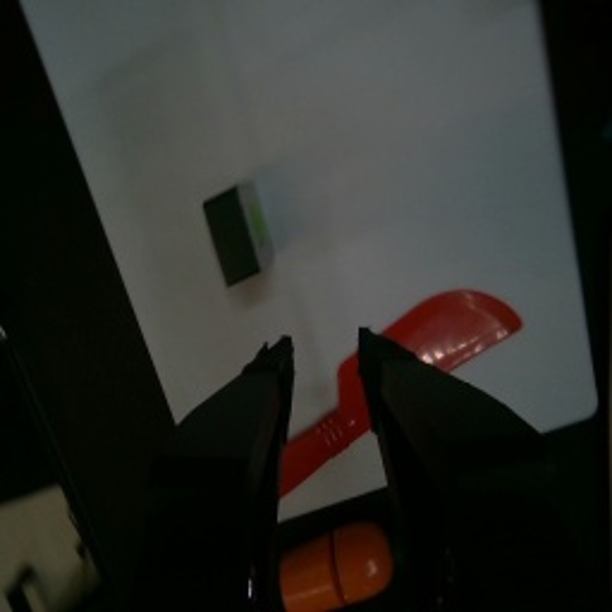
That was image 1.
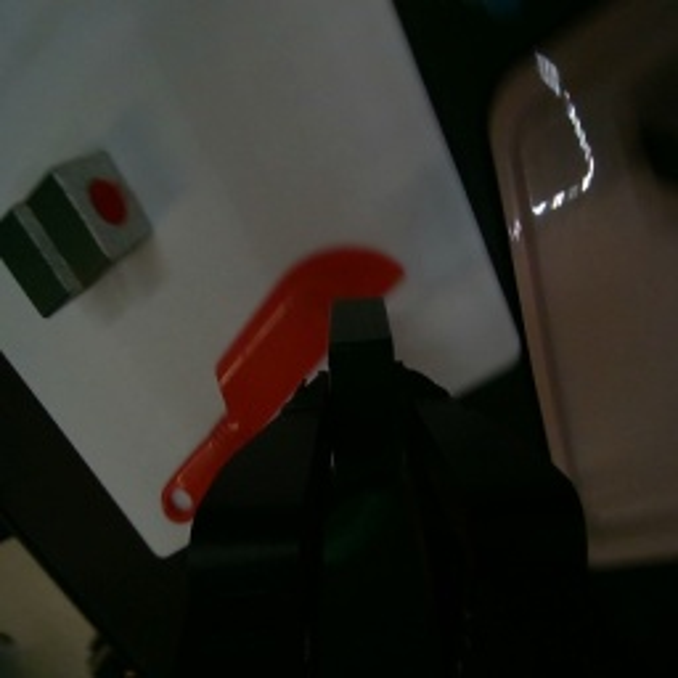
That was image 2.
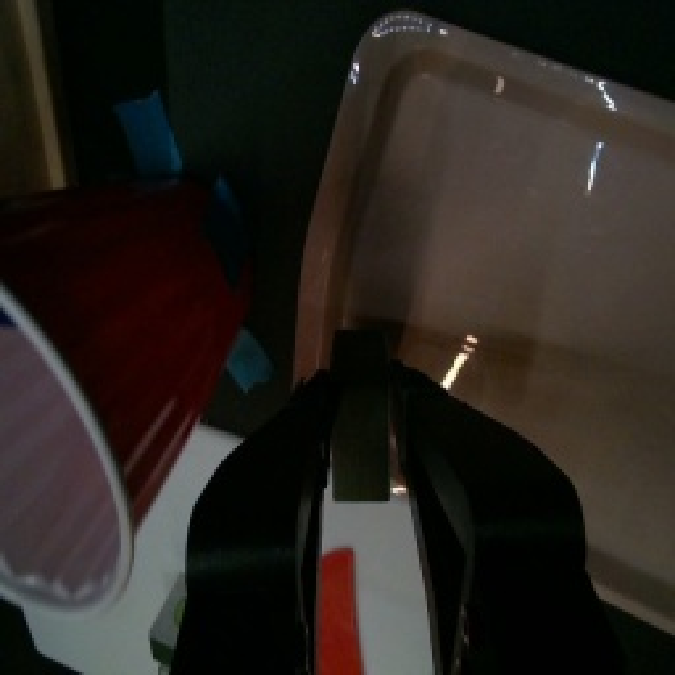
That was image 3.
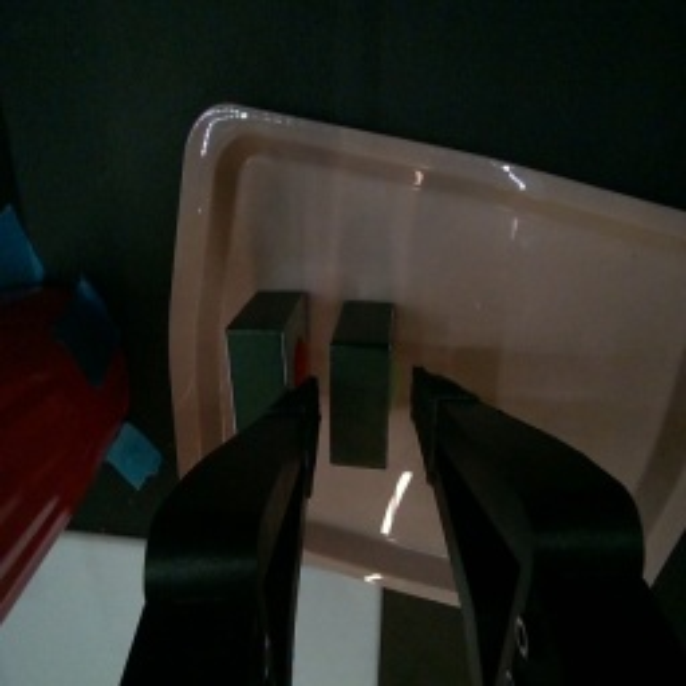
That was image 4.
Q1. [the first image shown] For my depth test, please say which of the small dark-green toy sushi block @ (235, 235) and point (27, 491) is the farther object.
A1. Point (27, 491) lies farther out.

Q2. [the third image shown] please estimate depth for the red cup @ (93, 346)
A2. About 9.5 cm from the camera.

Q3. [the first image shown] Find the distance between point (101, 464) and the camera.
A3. Approximately 27.7 cm.

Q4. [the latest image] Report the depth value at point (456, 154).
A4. I'd estimate 14.2 cm.

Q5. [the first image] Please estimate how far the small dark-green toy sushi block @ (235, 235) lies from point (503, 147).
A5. It's about 15.4 cm.

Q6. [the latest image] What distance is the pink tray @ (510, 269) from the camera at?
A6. It's roughly 15.6 cm from the lens.

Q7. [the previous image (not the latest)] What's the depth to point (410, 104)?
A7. The depth is 14.4 cm.

